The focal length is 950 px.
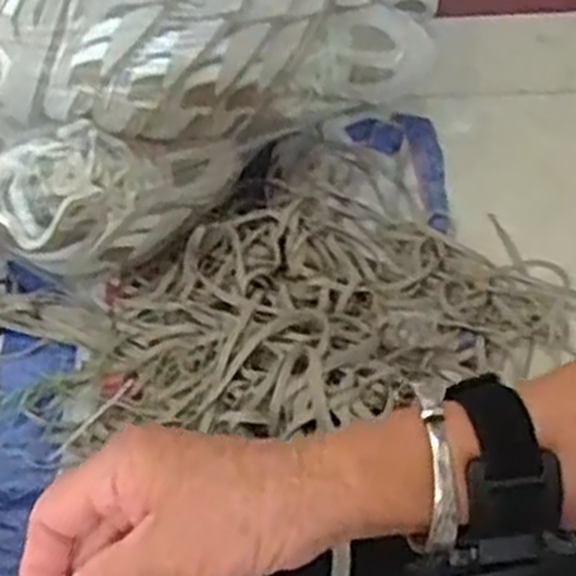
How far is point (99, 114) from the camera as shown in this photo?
0.874 meters

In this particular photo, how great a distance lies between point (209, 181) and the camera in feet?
3.156

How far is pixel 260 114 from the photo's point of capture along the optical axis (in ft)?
3.181

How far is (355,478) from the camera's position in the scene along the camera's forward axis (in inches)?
13.65

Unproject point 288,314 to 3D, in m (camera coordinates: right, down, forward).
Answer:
(0.001, 0.025, 0.921)

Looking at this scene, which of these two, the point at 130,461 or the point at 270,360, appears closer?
the point at 130,461

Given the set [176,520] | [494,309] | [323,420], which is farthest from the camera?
[494,309]

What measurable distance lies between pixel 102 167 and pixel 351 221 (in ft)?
0.933

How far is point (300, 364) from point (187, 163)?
23.3 cm

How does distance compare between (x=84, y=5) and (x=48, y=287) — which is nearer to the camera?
(x=84, y=5)

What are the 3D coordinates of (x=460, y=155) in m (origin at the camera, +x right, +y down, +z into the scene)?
(0.194, -0.149, 1.077)

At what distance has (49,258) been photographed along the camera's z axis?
90.9 centimetres

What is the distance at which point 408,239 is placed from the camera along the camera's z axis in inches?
40.27

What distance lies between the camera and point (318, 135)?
1.105m

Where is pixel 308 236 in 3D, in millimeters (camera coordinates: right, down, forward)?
(21, -53, 978)

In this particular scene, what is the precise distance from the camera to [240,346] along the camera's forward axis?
0.893m

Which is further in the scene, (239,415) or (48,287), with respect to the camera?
(48,287)

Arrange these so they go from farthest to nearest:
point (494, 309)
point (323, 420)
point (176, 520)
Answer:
point (494, 309) → point (323, 420) → point (176, 520)

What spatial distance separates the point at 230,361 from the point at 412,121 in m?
0.394

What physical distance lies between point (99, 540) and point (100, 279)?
638 mm

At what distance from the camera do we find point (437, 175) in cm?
109.9

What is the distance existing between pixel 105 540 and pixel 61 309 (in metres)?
0.624

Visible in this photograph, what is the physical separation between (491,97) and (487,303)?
0.944ft
